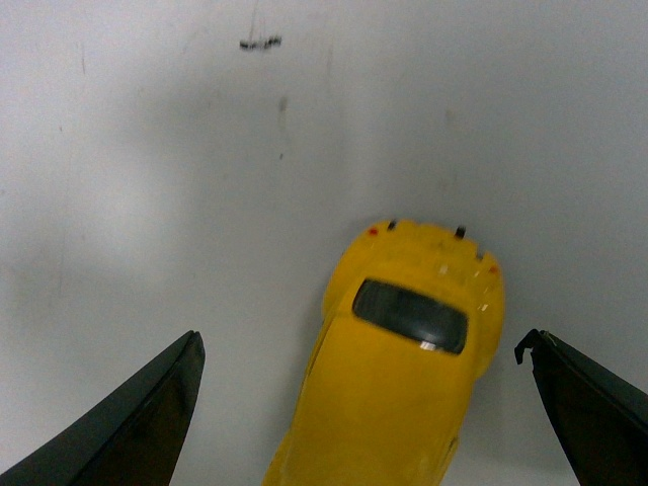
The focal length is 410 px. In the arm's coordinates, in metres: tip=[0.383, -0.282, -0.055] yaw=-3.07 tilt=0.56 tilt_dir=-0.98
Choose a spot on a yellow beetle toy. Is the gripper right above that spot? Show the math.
Yellow beetle toy: pixel (405, 385)
Spot straight below the gripper: (359, 333)
Gap right in the picture ≈ 0.014 m
Gap up in the picture ≈ -0.006 m
Picture right, in the arm's axes = (cos(yaw), sin(yaw)) = (cos(-3.07), sin(-3.07)) = (-0.997, -0.072)
Picture up, in the arm's axes = (-sin(yaw), cos(yaw)) = (0.072, -0.997)
Move = gap right · picture right + gap up · picture up = 0.014 · (-0.997, -0.072) + (-0.006) · (0.072, -0.997) = (-0.014, 0.005) m
Target = tip + move = (0.383, -0.282) + (-0.014, 0.005) = (0.369, -0.277) m
Length of the move = √((-0.014)² + 0.005²) = 0.015 m
Lined up (within 0.02 m)? 0.015 < 0.02, so yes
